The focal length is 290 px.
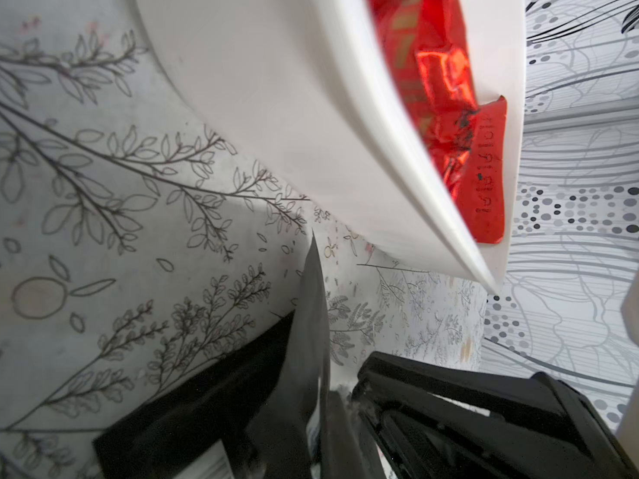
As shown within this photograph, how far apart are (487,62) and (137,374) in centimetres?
26.2

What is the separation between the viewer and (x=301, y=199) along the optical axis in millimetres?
130

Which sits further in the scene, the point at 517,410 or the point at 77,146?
the point at 517,410

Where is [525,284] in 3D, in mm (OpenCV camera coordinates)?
(428, 88, 623)

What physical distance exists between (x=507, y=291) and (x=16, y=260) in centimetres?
74.7

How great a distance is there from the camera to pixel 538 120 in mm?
646

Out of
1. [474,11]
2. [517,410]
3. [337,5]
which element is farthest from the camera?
[474,11]

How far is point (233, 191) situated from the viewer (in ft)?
0.33

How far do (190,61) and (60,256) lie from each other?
0.05m

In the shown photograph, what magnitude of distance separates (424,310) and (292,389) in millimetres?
210

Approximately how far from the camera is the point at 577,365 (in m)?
0.56

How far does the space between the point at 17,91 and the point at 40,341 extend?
5.0cm

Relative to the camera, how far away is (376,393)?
0.402 feet

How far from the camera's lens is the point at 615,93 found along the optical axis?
1.805 feet

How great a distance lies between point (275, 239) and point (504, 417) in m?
0.12

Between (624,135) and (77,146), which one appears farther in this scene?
(624,135)

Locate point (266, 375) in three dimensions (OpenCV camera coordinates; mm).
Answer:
(-21, 49, 112)

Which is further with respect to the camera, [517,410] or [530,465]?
[517,410]

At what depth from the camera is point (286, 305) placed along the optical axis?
0.13m

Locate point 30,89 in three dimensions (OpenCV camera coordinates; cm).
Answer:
(-6.0, -2.9, 5.9)

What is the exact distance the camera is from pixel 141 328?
0.08m

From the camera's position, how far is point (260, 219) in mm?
112

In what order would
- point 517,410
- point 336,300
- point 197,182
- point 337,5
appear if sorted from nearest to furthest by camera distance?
point 337,5 < point 197,182 < point 517,410 < point 336,300
